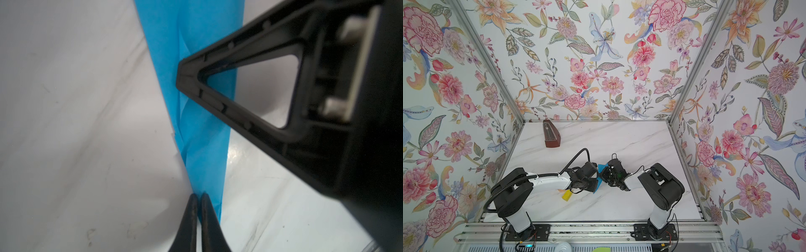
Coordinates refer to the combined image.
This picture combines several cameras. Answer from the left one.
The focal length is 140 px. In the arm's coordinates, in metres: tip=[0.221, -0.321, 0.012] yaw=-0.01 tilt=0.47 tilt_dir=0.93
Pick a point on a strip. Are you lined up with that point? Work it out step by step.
Strip: pixel (202, 142)
Going straight down, the gripper lands at: (196, 200)
Gap right in the picture ≈ 0.004 m
Gap up in the picture ≈ 0.039 m
Picture right, in the arm's axes = (cos(yaw), sin(yaw)) = (cos(-0.01), sin(-0.01)) = (1.000, -0.010)
Picture up, in the arm's axes = (-sin(yaw), cos(yaw)) = (0.010, 1.000)
Move = gap right · picture right + gap up · picture up = 0.004 · (1.000, -0.010) + 0.039 · (0.010, 1.000) = (0.004, 0.039) m
New position = tip + move = (0.221, -0.321) + (0.004, 0.039) = (0.225, -0.282) m
Length of the move = √(0.004² + 0.039²) = 0.039 m
Lined up (within 0.02 m)? 0.039 ≥ 0.02, so no
